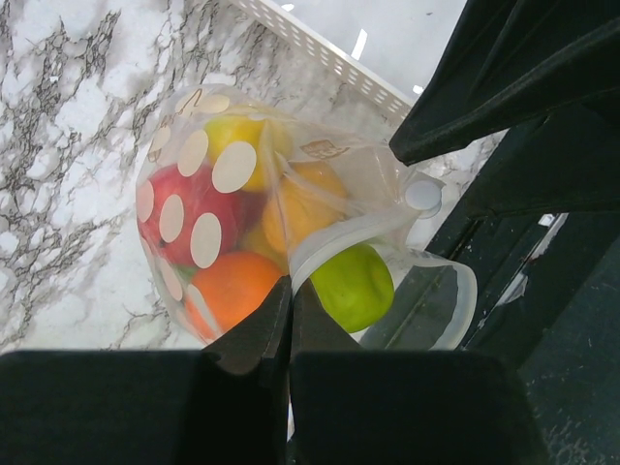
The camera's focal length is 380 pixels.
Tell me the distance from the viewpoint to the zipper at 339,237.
It's about 5.5 inches away.
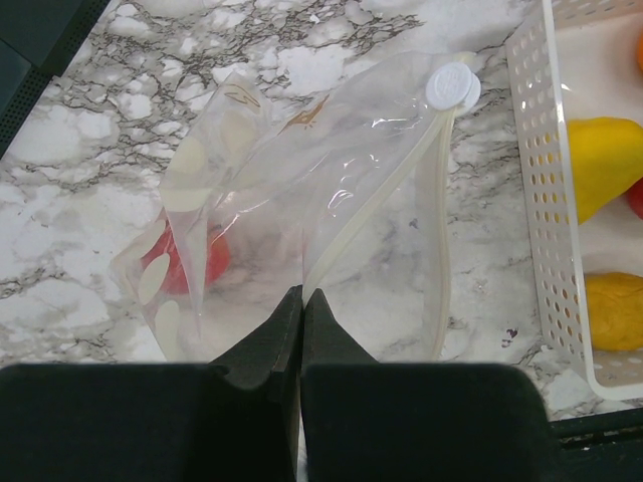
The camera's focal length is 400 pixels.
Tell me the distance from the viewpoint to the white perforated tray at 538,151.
It's about 11.8 inches away.
